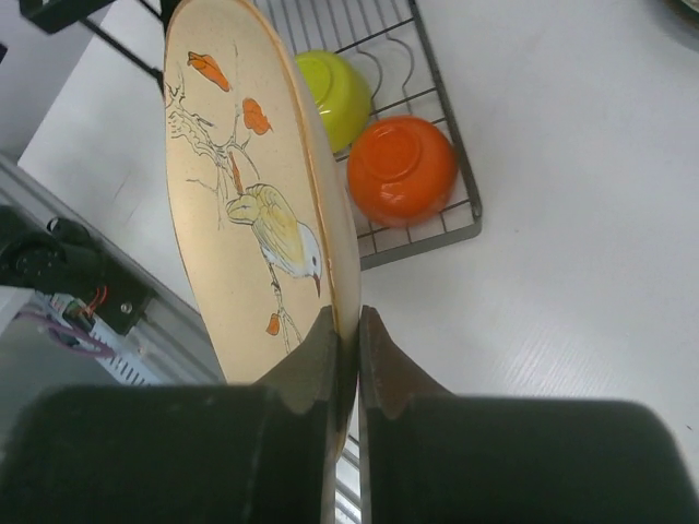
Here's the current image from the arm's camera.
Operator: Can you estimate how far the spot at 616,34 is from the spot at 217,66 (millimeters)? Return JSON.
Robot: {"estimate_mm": 423}
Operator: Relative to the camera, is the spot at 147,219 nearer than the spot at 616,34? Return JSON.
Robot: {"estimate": false}
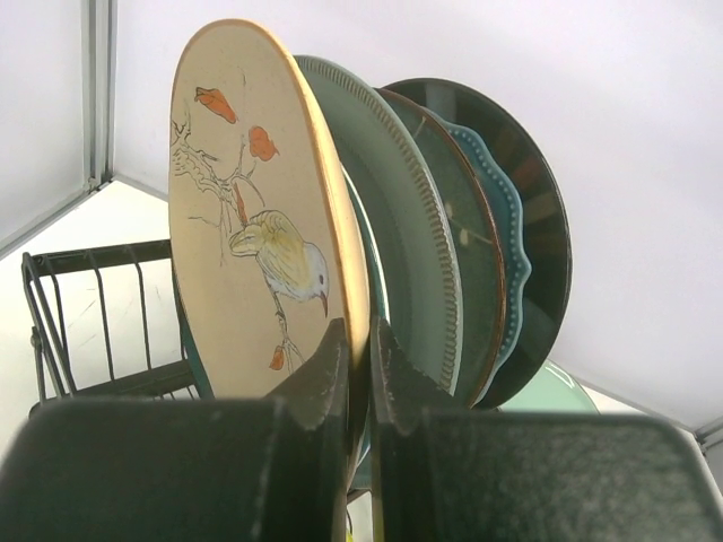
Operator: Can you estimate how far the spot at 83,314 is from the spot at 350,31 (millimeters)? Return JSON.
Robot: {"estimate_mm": 474}
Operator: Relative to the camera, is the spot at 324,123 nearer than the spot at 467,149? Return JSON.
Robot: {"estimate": true}
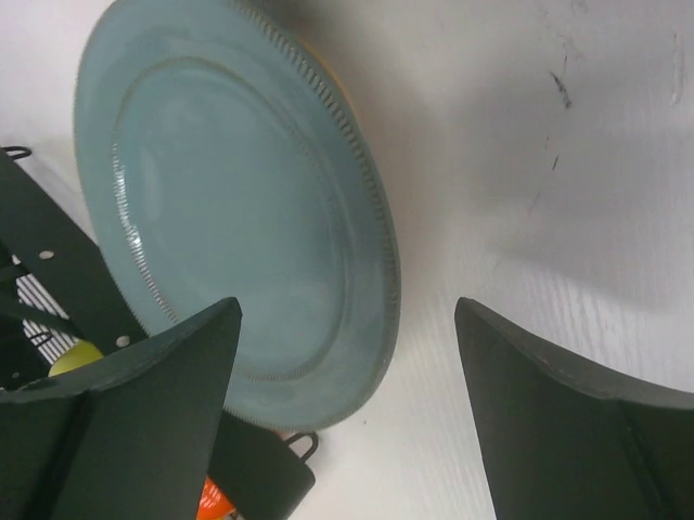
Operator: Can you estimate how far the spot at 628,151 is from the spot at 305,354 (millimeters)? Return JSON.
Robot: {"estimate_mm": 161}
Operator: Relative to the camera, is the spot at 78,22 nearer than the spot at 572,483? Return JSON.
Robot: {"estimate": false}
